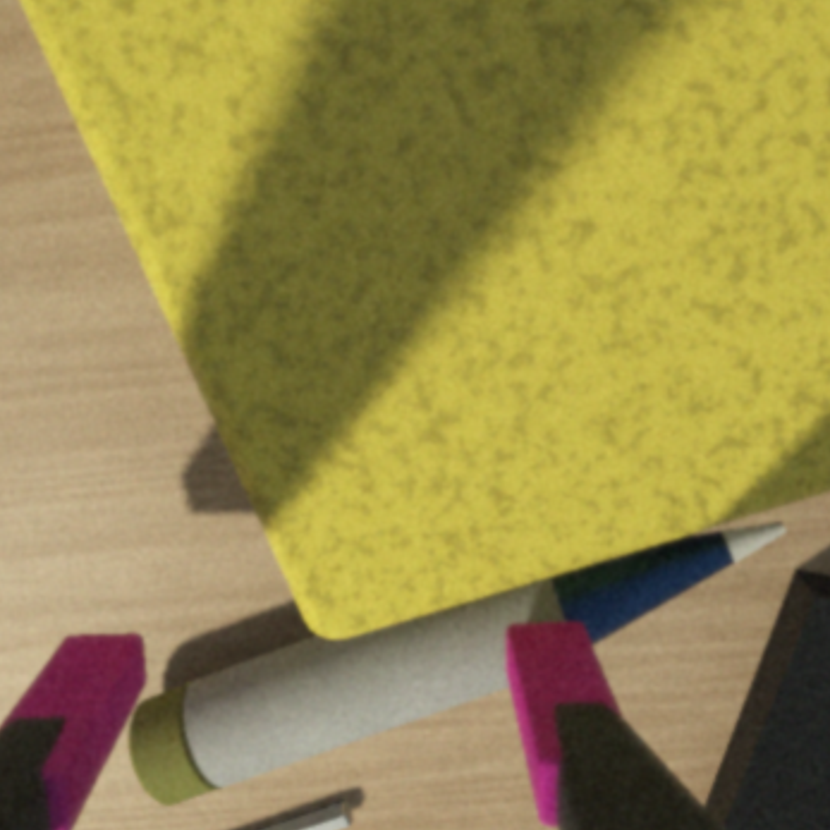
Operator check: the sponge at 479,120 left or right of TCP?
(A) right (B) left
A

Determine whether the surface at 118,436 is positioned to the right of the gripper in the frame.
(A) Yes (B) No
B

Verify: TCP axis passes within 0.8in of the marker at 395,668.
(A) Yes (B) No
A

